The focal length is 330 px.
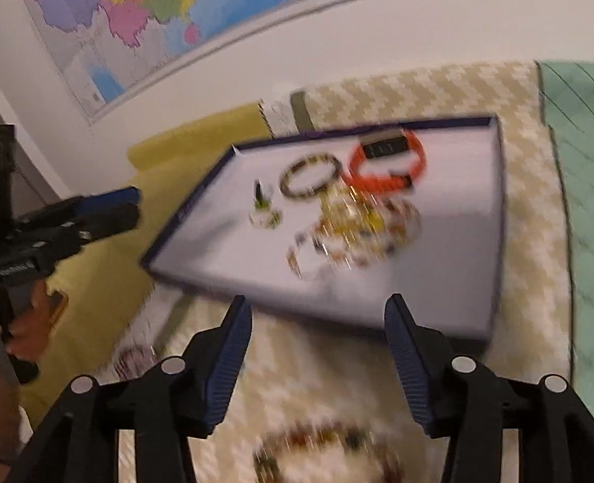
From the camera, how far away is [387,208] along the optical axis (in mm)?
235

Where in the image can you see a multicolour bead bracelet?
[328, 473]

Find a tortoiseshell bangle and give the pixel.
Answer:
(312,178)

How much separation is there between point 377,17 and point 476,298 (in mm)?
291

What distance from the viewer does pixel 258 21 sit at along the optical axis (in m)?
0.33

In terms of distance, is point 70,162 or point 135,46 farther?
point 70,162

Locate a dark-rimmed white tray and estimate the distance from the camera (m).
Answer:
(447, 304), 0.169 m

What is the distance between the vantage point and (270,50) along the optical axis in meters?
0.36

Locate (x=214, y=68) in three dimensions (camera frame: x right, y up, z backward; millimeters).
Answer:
(-125, 251, -418)

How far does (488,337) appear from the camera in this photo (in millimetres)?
121

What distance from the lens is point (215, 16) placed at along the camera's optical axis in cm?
34.5

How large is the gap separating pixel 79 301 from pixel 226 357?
40.4 cm

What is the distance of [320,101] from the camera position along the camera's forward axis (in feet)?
1.19

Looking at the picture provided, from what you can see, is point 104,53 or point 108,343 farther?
point 104,53

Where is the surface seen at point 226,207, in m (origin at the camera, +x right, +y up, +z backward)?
(-0.076, 0.036, -0.344)

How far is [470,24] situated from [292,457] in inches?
15.01

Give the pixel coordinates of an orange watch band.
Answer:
[389, 166]

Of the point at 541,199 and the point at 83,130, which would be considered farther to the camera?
the point at 83,130

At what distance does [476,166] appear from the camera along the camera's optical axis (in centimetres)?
22.4

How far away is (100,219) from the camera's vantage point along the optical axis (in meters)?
0.18

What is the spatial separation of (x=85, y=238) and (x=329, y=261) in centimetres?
16.6
